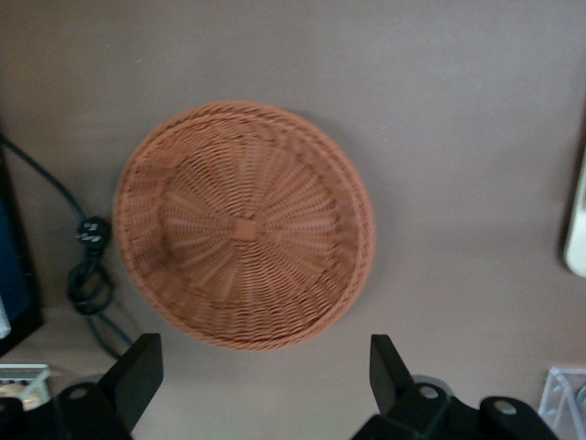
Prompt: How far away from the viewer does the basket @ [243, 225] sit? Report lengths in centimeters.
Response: 44.0 cm

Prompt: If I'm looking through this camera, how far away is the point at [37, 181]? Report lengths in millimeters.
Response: 455 mm

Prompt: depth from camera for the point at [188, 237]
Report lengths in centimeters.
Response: 45.2 cm

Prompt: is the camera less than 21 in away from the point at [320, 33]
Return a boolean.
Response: true

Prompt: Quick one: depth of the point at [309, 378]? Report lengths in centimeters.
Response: 52.3 cm

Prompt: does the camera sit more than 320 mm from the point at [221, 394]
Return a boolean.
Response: true

